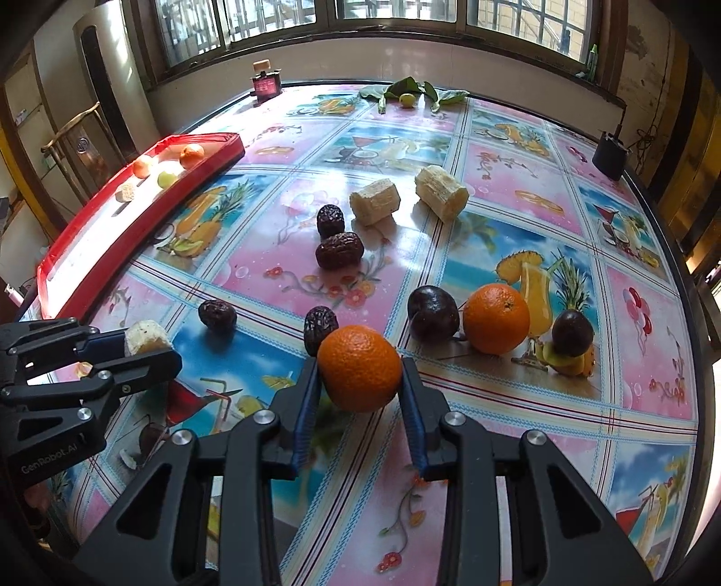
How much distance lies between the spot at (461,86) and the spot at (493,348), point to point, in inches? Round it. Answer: 48 in.
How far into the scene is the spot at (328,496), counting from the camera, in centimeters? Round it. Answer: 10 cm.
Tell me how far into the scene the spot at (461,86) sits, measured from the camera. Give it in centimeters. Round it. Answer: 85 cm.
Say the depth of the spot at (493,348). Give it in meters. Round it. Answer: 0.12 m.
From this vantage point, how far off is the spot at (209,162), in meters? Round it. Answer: 0.24 m.
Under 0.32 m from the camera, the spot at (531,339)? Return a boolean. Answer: True
